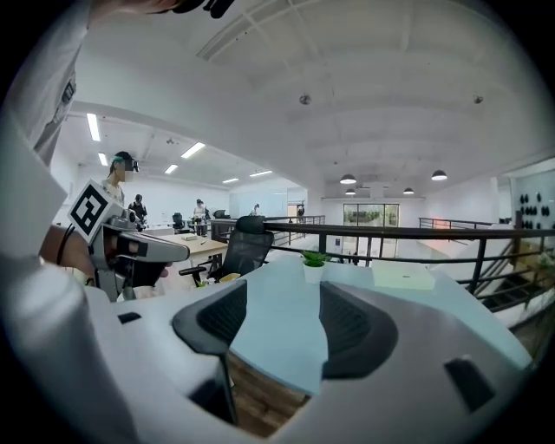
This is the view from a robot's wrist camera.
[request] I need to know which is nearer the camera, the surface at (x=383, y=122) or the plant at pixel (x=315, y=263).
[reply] the plant at pixel (x=315, y=263)
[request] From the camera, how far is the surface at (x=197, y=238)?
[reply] 1.58 m
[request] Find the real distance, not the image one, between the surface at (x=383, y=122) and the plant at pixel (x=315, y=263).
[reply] 4.25 m
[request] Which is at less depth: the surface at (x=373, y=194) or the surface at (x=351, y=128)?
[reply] the surface at (x=351, y=128)
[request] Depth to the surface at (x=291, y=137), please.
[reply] 3.48 m
